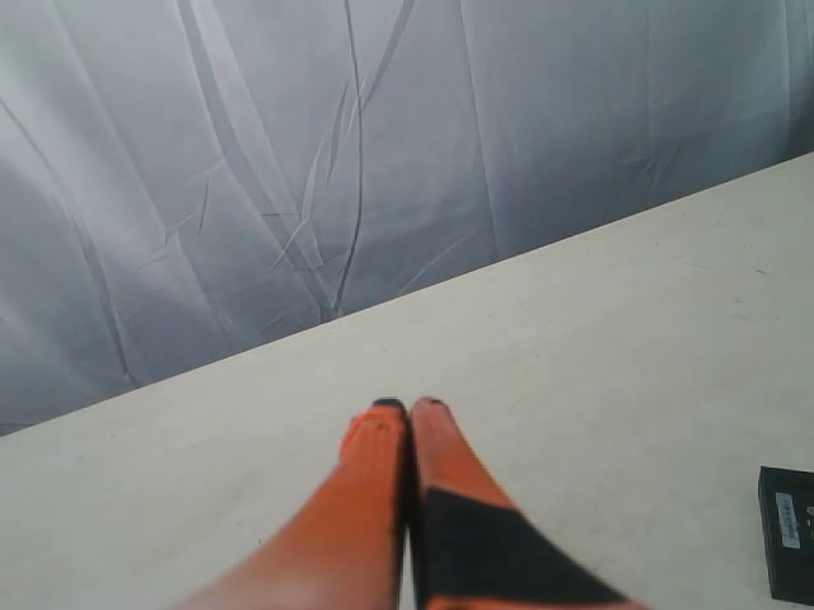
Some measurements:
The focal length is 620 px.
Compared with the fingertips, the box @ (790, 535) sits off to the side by 23.4 cm to the right.
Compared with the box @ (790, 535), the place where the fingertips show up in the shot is higher.
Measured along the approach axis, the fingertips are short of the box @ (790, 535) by 20.6 cm.
